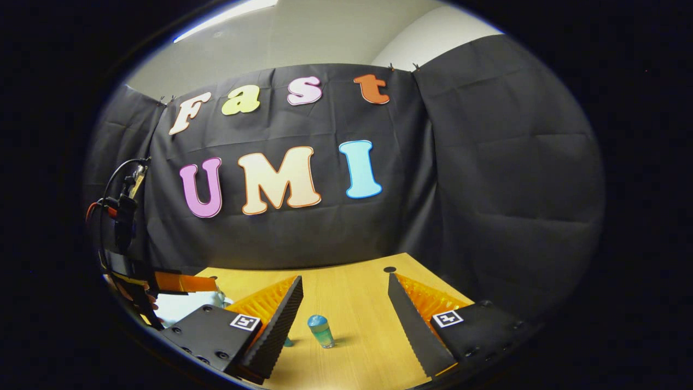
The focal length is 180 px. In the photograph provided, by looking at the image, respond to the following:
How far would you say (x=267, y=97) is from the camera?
0.791 meters

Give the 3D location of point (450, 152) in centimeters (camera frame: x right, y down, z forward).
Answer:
(56.4, -26.8, 80.9)

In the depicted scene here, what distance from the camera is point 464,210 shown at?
0.750m

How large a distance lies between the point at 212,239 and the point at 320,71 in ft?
4.251

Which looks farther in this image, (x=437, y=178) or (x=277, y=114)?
(x=437, y=178)

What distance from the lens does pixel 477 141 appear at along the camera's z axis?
633mm

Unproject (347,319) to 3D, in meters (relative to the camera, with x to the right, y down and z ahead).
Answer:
(0.004, 0.417, 0.395)

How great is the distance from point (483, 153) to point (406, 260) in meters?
0.692

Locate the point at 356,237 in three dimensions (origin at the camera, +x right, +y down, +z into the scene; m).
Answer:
(0.047, 0.226, 0.808)

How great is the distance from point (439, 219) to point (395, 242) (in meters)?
0.314

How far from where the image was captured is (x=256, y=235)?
0.721m

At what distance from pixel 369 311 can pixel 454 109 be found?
1.120 m

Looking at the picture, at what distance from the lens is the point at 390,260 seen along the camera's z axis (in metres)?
0.788

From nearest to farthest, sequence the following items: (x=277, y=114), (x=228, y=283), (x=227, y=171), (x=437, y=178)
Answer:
(x=228, y=283)
(x=227, y=171)
(x=277, y=114)
(x=437, y=178)

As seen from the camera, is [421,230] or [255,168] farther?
[421,230]

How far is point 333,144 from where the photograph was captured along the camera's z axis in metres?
0.836

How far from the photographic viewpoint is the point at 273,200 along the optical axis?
0.744 m

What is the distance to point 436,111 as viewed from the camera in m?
0.849

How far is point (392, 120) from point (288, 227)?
33.82 inches

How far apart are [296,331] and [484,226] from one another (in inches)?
35.00

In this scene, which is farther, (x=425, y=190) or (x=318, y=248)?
(x=425, y=190)

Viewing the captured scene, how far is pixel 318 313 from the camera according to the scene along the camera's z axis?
432mm

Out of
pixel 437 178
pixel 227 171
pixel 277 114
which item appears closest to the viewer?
pixel 227 171
